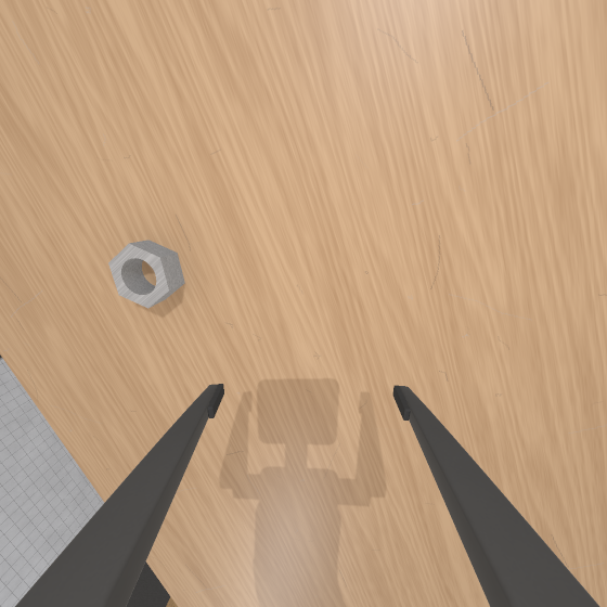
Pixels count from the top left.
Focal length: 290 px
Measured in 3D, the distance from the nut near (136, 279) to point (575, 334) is 25 cm.
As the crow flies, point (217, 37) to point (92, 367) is 22 cm.
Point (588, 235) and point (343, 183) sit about 12 cm from each other.
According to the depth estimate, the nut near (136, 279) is 17 cm from the camera.
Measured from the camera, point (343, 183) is 15 cm away.
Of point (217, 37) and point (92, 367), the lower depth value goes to point (217, 37).
